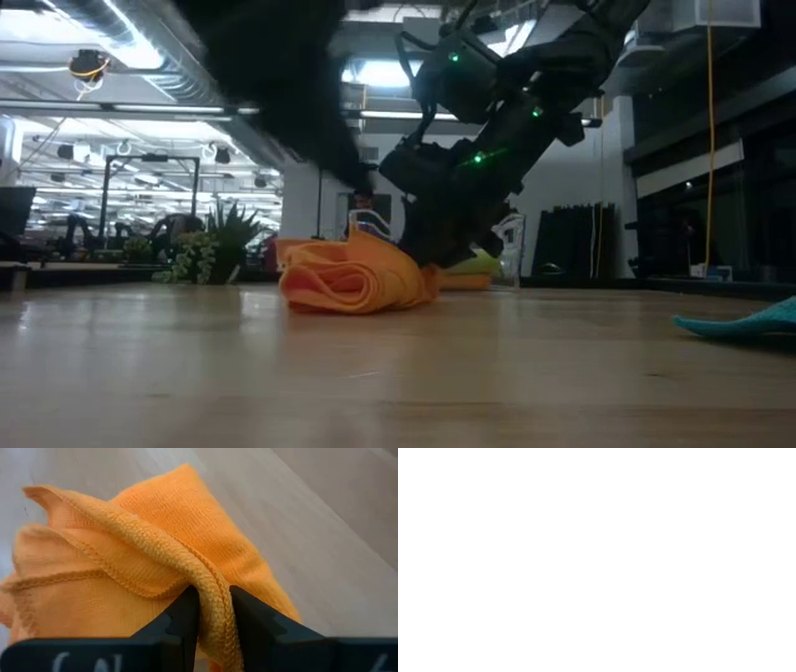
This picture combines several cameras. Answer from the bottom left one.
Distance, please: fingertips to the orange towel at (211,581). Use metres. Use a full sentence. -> The gap from the gripper tips to the orange towel at (211,581) is around 0.019 metres.
